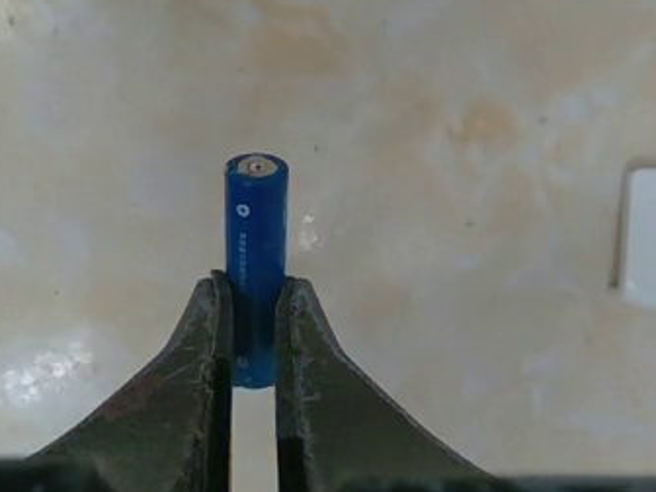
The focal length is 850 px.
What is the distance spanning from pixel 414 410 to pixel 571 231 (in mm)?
59

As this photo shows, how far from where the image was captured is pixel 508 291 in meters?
0.211

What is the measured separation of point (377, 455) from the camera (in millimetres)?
79

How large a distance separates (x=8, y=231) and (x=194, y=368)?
101mm

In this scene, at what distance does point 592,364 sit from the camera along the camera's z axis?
22.1cm

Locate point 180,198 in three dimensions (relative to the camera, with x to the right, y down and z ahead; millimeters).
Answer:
(-33, -11, 189)

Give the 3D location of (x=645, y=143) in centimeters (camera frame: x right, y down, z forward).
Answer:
(7.6, -2.5, 20.6)

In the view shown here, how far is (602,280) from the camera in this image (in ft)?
0.703

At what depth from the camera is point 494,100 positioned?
196 mm

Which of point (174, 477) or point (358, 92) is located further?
point (358, 92)

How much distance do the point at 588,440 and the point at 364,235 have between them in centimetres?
8.4

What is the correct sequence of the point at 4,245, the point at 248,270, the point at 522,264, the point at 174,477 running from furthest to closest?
the point at 522,264, the point at 4,245, the point at 248,270, the point at 174,477

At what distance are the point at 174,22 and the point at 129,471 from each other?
0.415 feet

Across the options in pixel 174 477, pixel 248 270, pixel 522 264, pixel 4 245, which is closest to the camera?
pixel 174 477

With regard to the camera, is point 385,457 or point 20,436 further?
point 20,436

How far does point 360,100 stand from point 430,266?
0.144ft

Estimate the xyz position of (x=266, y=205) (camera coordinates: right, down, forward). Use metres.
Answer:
(-0.010, -0.007, 0.136)

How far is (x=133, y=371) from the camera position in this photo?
19.9 cm

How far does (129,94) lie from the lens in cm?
18.0

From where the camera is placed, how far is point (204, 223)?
0.629ft

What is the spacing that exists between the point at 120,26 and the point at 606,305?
0.136 meters

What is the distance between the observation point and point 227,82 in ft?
0.602
